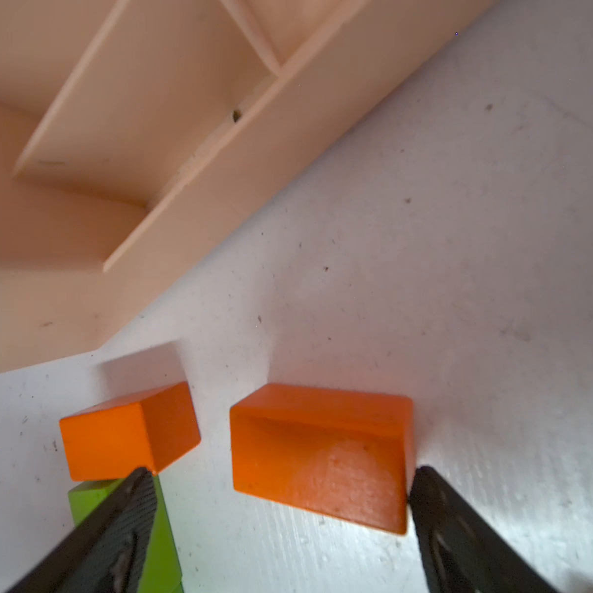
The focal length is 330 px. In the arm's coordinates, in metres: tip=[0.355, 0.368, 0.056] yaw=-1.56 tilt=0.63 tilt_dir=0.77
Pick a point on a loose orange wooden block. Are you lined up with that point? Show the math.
Loose orange wooden block: at (321, 457)
Where the gripper would land if lowered straight down: (308, 461)
Gap right in the image ~ 0.004 m
Gap up in the image ~ 0.002 m
Image right, in the arm's axes = (cos(yaw), sin(yaw)) = (cos(-1.56), sin(-1.56)) = (0.011, -1.000)
Image up, in the arm's axes = (-sin(yaw), cos(yaw)) = (1.000, 0.011)
Move = gap right * image right + gap up * image up = 0.004 * (0.011, -1.000) + 0.002 * (1.000, 0.011) = (0.002, -0.004) m
Goal = tip + move = (0.355, 0.368) + (0.002, -0.004) = (0.357, 0.364) m
Length of the move = sqrt(0.002**2 + (-0.004)**2) = 0.004 m
Lined up (within 0.02 m)? 0.004 < 0.02, so yes
